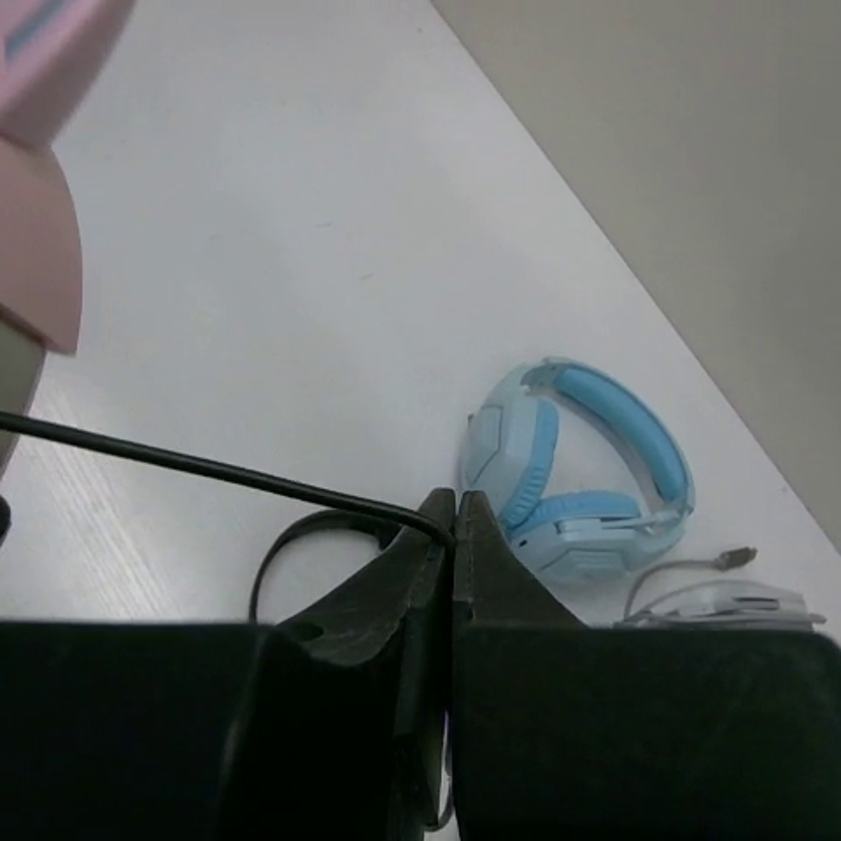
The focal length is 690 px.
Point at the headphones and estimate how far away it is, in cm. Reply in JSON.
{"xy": [580, 535], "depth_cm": 50.1}
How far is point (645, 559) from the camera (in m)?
0.54
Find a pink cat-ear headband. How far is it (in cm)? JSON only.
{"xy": [0, 69], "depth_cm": 11.5}
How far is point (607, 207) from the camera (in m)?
0.79
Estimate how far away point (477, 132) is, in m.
0.79
